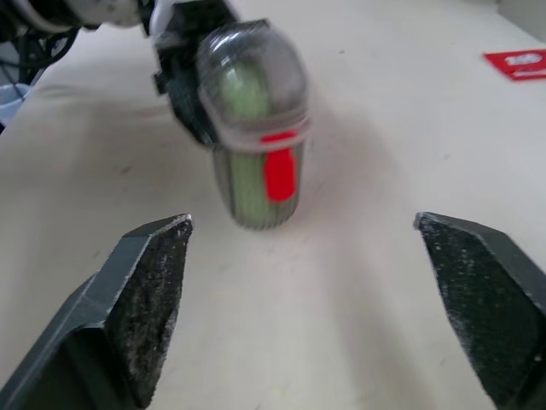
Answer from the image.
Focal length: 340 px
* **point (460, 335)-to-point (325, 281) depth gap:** 10.1 cm
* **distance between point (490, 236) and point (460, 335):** 2.6 cm
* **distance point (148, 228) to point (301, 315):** 11.3 cm
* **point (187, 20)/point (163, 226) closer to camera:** Point (163, 226)
